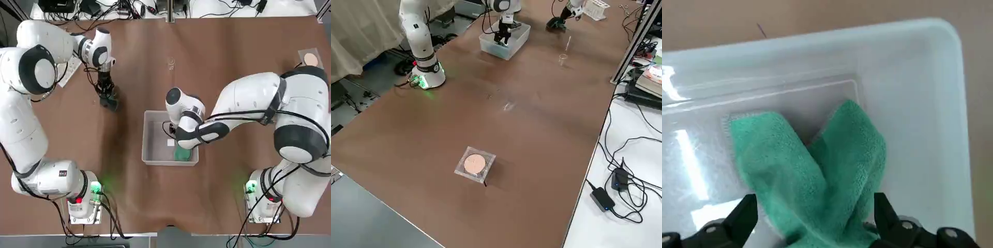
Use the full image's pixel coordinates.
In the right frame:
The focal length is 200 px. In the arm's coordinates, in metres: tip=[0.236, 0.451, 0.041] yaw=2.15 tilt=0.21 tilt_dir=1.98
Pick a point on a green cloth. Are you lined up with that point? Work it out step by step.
Green cloth: at (812, 170)
Going straight down, the gripper lands at: (817, 194)
Error right in the picture ≈ -0.004 m
Error up in the picture ≈ 0.022 m
Picture right, in the arm's axes = (cos(yaw), sin(yaw)) = (cos(2.15), sin(2.15)) = (-0.547, 0.837)
Picture up, in the arm's axes = (-sin(yaw), cos(yaw)) = (-0.837, -0.547)
Move = error right · picture right + error up · picture up = -0.004 · (-0.547, 0.837) + 0.022 · (-0.837, -0.547) = (-0.016, -0.015) m
New position = tip + move = (0.236, 0.451) + (-0.016, -0.015) = (0.220, 0.436) m
Distance to move = √((-0.016)² + (-0.015)²) = 0.022 m
Lined up (within 0.02 m)? 0.022 ≥ 0.02, so no
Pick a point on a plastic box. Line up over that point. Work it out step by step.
Plastic box: at (930, 129)
Going straight down, the gripper lands at: (817, 194)
Error right in the picture ≈ 0.132 m
Error up in the picture ≈ 0.039 m
Picture right, in the arm's axes = (cos(yaw), sin(yaw)) = (cos(2.15), sin(2.15)) = (-0.547, 0.837)
Picture up, in the arm's axes = (-sin(yaw), cos(yaw)) = (-0.837, -0.547)
Move = error right · picture right + error up · picture up = 0.132 · (-0.547, 0.837) + 0.039 · (-0.837, -0.547) = (-0.105, 0.089) m
New position = tip + move = (0.236, 0.451) + (-0.105, 0.089) = (0.131, 0.540) m
Distance to move = √((-0.105)² + 0.089²) = 0.138 m
Lined up to begin with (within 0.02 m)? 0.138 ≥ 0.02, so no
